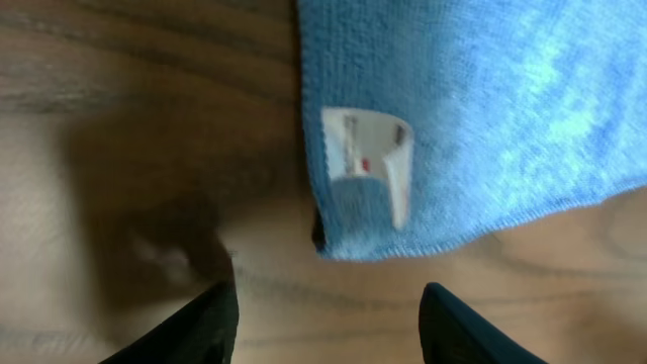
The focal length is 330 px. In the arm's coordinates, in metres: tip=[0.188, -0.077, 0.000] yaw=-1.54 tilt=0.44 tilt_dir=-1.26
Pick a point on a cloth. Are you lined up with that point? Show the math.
Cloth: at (511, 77)
Spot straight below the gripper: (306, 273)
Offset right in the picture ≈ 0.070 m
Offset up in the picture ≈ 0.061 m
Picture right, in the arm's axes = (cos(yaw), sin(yaw)) = (cos(-1.54), sin(-1.54)) = (0.031, -1.000)
Picture up, in the arm's axes = (-sin(yaw), cos(yaw)) = (1.000, 0.031)
Move = offset right · picture right + offset up · picture up = 0.070 · (0.031, -1.000) + 0.061 · (1.000, 0.031) = (0.063, -0.068) m
Target = tip + move = (0.188, -0.077) + (0.063, -0.068) = (0.251, -0.145) m
Length of the move = √(0.063² + (-0.068)²) = 0.093 m
Lined up (within 0.02 m)? 0.093 ≥ 0.02, so no
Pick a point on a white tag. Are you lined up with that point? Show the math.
White tag: at (369, 137)
Spot straight below the gripper: (306, 273)
Offset right in the picture ≈ 0.015 m
Offset up in the picture ≈ 0.046 m
Picture right, in the arm's axes = (cos(yaw), sin(yaw)) = (cos(-1.54), sin(-1.54)) = (0.031, -1.000)
Picture up, in the arm's axes = (-sin(yaw), cos(yaw)) = (1.000, 0.031)
Move = offset right · picture right + offset up · picture up = 0.015 · (0.031, -1.000) + 0.046 · (1.000, 0.031) = (0.046, -0.014) m
Target = tip + move = (0.188, -0.077) + (0.046, -0.014) = (0.234, -0.091) m
Length of the move = √(0.046² + (-0.014)²) = 0.048 m
Lined up (within 0.02 m)? 0.048 ≥ 0.02, so no
